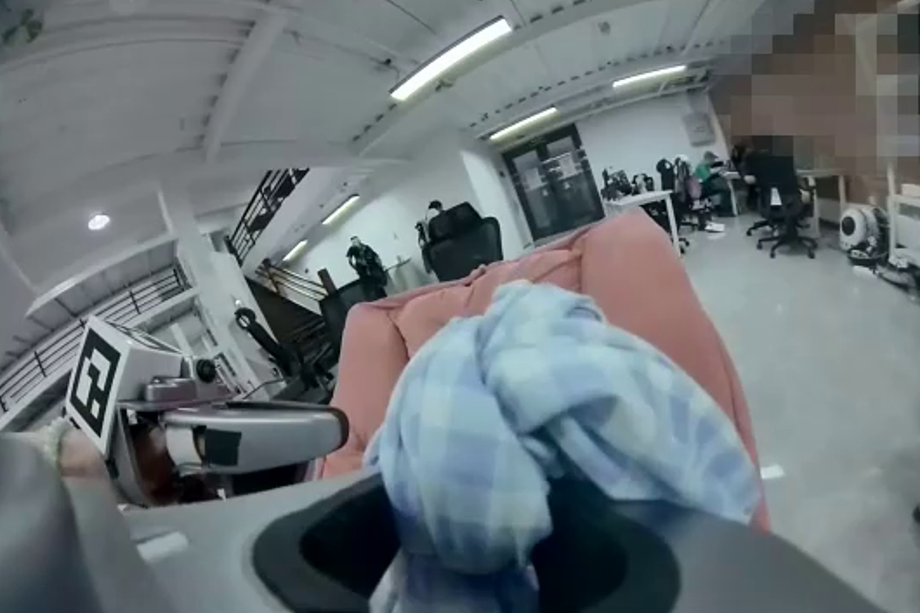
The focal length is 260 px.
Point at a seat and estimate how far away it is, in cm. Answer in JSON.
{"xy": [466, 242], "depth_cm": 167.2}
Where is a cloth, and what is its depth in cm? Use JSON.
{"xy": [526, 393], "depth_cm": 7.3}
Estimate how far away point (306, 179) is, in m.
3.934
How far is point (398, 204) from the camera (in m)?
4.808
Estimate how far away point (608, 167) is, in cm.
435.2
